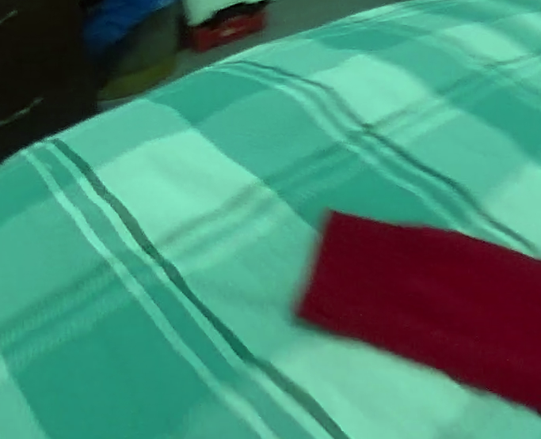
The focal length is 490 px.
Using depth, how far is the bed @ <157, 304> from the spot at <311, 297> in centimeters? 7.3 cm
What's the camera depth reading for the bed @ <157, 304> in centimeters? 21.9 cm
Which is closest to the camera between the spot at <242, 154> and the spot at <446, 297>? the spot at <446, 297>
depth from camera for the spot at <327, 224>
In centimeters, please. 25.6 cm
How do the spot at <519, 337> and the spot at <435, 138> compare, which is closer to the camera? the spot at <519, 337>
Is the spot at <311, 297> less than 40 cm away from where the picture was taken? yes
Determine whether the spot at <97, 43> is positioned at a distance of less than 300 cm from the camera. yes
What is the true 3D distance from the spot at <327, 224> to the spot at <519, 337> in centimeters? 11.3 cm
